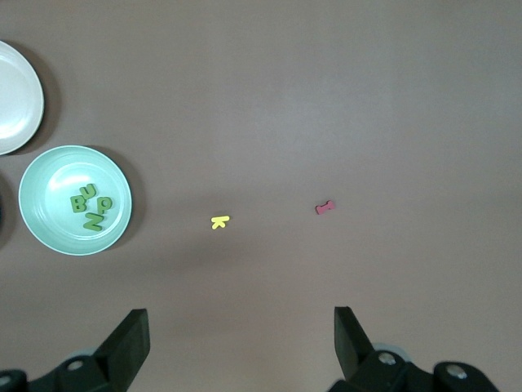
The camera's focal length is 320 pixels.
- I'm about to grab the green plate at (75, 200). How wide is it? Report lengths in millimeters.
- approximately 194 mm
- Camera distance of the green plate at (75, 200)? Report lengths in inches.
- approximately 22.7 in
